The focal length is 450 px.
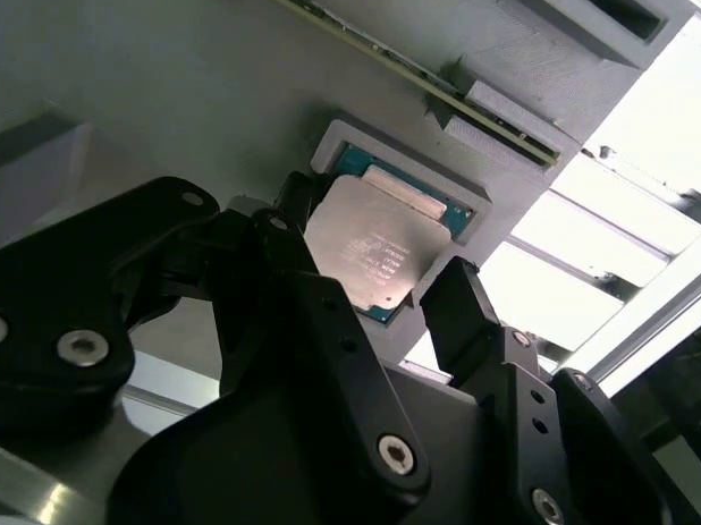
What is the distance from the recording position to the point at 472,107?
4.47 inches

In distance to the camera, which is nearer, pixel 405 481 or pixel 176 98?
pixel 405 481

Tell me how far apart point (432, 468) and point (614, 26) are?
105mm

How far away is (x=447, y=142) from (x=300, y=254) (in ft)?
0.227

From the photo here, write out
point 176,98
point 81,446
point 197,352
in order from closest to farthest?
point 81,446
point 176,98
point 197,352

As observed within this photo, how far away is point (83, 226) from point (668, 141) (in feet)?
0.569

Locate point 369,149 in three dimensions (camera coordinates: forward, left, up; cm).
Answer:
(13.3, -0.6, 3.4)

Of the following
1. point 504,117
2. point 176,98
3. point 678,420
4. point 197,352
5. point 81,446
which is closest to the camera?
point 81,446

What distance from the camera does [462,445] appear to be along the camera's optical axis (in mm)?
79

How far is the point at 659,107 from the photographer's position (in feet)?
0.471

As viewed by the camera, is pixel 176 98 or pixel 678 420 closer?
pixel 176 98

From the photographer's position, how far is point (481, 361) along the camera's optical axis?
0.112 meters

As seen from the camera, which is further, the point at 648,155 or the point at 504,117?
the point at 648,155

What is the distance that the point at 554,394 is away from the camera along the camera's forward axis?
99mm

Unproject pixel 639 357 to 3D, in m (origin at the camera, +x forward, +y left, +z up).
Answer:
(0.200, -0.129, -0.043)

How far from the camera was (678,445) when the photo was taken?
4.742 feet

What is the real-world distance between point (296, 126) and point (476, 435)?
10.3 cm

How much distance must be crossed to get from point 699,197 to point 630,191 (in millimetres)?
27

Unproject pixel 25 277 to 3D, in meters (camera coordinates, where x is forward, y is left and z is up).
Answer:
(0.064, 0.047, -0.002)

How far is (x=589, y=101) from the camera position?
0.441 ft

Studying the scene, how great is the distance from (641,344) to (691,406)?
153.5 centimetres

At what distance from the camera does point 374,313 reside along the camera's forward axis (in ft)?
0.544

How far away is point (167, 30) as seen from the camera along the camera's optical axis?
5.00 inches
